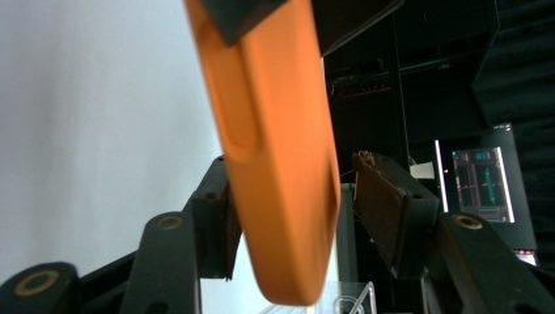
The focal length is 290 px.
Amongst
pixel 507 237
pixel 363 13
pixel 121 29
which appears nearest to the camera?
pixel 363 13

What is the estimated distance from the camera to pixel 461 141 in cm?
146.6

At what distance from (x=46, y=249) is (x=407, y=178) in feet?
0.46

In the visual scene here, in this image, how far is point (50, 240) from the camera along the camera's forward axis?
11.4 cm

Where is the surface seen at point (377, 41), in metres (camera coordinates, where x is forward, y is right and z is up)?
(1.491, 0.530, 0.607)

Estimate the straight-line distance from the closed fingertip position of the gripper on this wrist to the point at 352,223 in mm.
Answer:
1702

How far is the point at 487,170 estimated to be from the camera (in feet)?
4.62

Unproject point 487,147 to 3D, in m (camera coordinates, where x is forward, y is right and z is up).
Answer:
(1.421, 1.061, 0.046)

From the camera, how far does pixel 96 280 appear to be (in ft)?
0.23

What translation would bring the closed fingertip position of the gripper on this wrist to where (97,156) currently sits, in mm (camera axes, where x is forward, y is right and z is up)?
(22, -94, 7)

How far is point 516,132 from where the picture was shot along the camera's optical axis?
1.68 m

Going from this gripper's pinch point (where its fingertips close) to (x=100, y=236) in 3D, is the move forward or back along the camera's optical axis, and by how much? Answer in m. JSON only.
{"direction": "forward", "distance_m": 0.019}

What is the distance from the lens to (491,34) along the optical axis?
1.29 meters

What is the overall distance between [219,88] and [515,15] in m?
2.38

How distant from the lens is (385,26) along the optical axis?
119.7 centimetres

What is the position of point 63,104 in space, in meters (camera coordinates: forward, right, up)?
(0.123, -0.093, 0.023)

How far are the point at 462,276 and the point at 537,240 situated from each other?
2152mm

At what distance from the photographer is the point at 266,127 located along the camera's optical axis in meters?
0.04

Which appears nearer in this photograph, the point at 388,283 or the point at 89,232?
the point at 89,232

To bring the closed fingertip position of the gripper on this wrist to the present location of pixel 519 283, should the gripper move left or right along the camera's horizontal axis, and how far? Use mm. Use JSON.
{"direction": "right", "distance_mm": 44}

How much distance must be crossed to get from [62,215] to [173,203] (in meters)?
0.06

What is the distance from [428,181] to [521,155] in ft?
2.08

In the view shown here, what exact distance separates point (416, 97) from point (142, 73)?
188.9cm

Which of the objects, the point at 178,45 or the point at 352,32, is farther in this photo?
the point at 178,45

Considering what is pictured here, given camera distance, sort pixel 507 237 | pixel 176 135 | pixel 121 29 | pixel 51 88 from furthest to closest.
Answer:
pixel 507 237 → pixel 176 135 → pixel 121 29 → pixel 51 88

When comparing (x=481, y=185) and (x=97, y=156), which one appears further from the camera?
(x=481, y=185)

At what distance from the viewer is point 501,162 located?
1.39 metres
